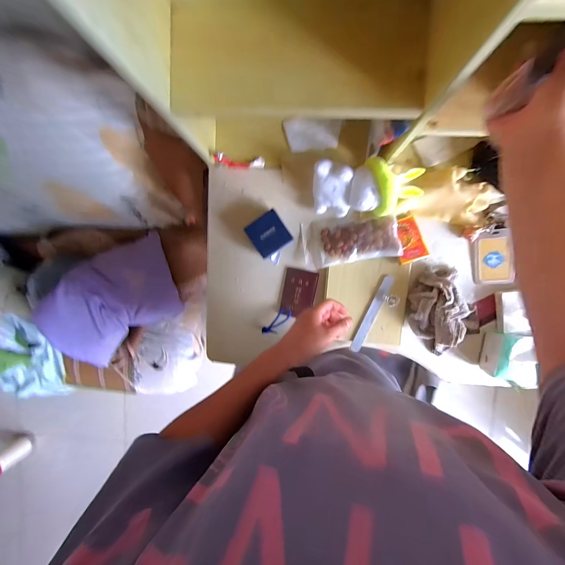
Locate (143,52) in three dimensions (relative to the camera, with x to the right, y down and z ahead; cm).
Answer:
(-16.6, -27.5, 33.0)

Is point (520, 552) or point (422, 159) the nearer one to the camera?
point (520, 552)

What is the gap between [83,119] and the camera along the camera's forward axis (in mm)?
626

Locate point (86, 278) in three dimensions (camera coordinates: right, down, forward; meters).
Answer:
(-0.585, -0.013, 0.826)

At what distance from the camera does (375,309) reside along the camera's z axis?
585mm

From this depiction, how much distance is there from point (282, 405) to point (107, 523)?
0.18m

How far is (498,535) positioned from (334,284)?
18.15 inches

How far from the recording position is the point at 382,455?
0.22 meters

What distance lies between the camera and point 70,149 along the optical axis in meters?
0.65

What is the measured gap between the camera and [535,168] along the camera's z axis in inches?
10.80

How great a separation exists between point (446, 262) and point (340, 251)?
23.7cm

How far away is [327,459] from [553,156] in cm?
34.6

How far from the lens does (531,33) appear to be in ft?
1.07

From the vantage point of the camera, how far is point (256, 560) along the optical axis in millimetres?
166

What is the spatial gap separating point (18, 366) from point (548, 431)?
4.912 ft

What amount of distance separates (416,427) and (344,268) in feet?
1.20

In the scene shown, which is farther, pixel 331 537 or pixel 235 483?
pixel 235 483

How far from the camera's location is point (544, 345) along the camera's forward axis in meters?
0.27

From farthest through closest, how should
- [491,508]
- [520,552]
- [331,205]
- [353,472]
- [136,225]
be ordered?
[136,225]
[331,205]
[353,472]
[491,508]
[520,552]

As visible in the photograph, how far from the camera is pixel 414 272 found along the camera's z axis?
23.31 inches

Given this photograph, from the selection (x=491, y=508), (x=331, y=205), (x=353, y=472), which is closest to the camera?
(x=491, y=508)

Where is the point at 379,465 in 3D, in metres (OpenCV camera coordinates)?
(0.074, 0.140, 0.212)
